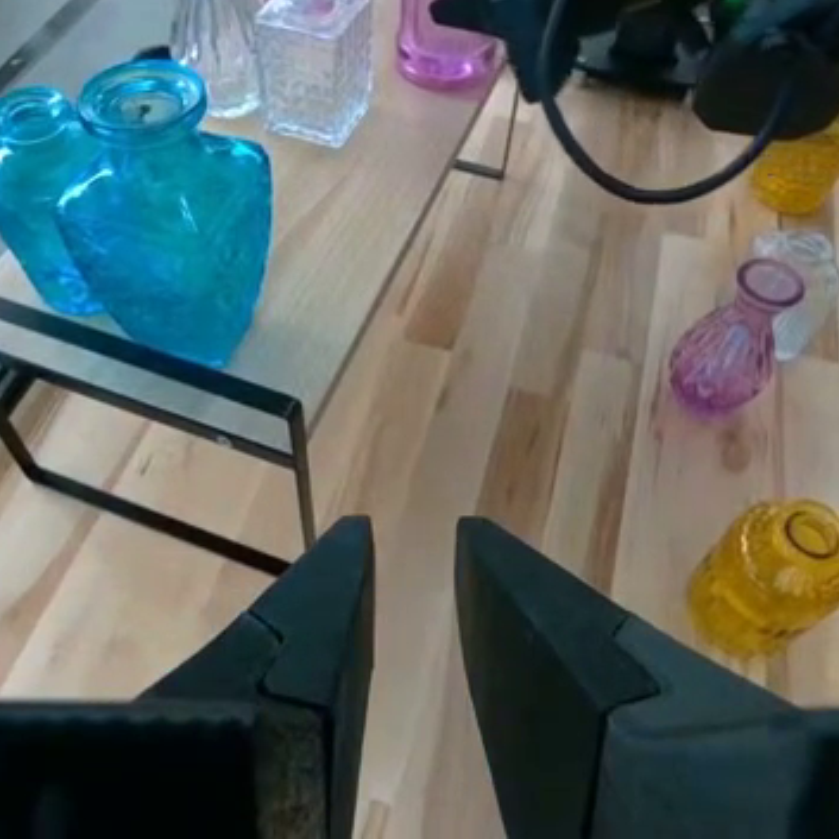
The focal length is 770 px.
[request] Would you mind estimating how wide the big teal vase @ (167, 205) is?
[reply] roughly 7.9 centimeters
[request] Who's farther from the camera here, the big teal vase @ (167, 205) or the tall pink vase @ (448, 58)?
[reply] the tall pink vase
